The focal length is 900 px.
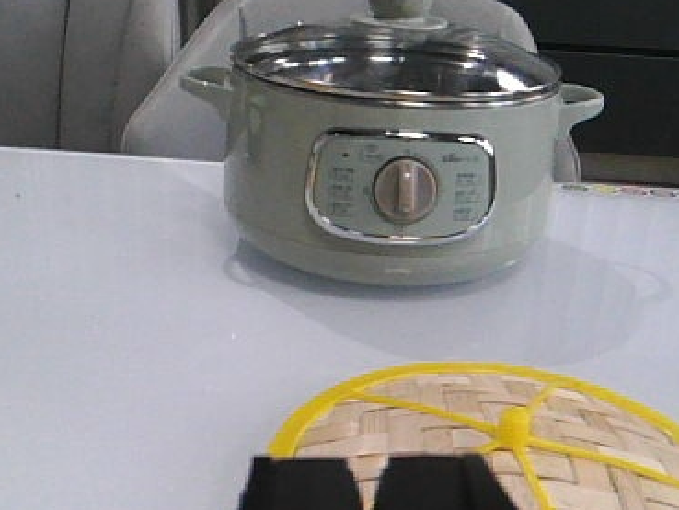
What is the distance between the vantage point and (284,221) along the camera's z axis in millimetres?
602

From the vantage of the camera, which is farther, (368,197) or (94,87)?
(94,87)

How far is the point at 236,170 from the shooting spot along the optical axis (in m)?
0.634

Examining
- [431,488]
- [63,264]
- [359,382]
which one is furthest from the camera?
[63,264]

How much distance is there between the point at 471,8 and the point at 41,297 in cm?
61.3

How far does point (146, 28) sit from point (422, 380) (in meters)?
1.060

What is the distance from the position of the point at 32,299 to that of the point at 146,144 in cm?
37.4

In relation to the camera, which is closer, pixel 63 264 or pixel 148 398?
pixel 148 398

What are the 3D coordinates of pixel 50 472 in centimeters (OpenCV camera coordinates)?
(-13.4, 10.1, 42.3)

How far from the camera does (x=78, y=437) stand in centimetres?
44.9

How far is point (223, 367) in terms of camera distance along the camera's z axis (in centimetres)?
52.0

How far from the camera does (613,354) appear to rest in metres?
0.564

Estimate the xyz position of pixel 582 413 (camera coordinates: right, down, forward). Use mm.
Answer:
(119, 77, 440)

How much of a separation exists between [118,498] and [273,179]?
0.255 meters

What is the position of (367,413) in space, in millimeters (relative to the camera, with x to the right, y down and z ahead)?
(13, 76, 435)

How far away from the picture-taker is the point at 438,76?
0.609 meters

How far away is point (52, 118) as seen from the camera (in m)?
1.528

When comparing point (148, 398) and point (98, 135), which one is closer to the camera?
point (148, 398)

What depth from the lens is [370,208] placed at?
56.8 cm

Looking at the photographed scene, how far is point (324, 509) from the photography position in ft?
0.335

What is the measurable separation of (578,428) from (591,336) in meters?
0.174

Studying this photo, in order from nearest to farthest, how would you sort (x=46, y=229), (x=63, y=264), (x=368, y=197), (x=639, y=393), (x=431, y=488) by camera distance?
(x=431, y=488)
(x=639, y=393)
(x=368, y=197)
(x=63, y=264)
(x=46, y=229)

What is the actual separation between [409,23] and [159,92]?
40.6 centimetres
